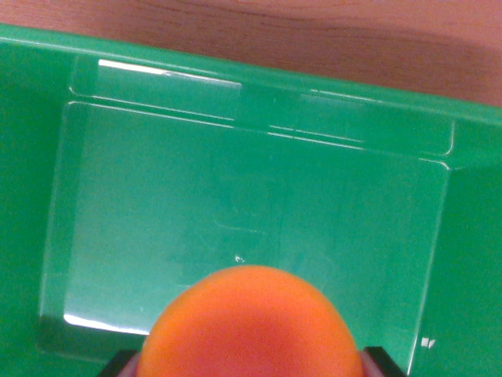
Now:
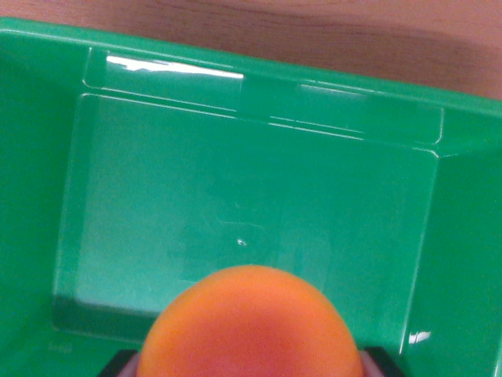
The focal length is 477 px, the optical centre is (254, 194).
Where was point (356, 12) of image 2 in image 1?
[361, 15]
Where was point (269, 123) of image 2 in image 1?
[268, 133]
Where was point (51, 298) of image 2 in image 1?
[37, 318]
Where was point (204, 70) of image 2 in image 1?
[200, 78]
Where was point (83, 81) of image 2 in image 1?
[70, 88]
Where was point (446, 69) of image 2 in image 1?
[457, 75]
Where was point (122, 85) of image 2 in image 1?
[113, 92]
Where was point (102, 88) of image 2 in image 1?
[90, 96]
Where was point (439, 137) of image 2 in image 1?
[450, 149]
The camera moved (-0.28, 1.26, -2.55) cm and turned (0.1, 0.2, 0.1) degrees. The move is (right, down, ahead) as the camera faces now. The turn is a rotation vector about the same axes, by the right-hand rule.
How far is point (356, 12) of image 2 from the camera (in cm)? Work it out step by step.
Match in image 1: (361, 15)
Lens distortion: small
With the camera's turn undone = (361, 15) rotated by (-0.1, -0.2, -0.1) degrees = (359, 16)
Disparity in y = 16 − 12 = 4 px, too small to triangulate
Depth by eye ≈ 44.5 cm
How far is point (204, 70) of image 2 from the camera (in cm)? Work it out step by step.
Match in image 1: (200, 78)
Lens distortion: small
With the camera's turn undone = (200, 78) rotated by (-0.1, -0.2, -0.1) degrees = (198, 79)
Disparity in y = 79 − 70 = 9 px, too small to triangulate
Depth by eye ≈ 33.6 cm
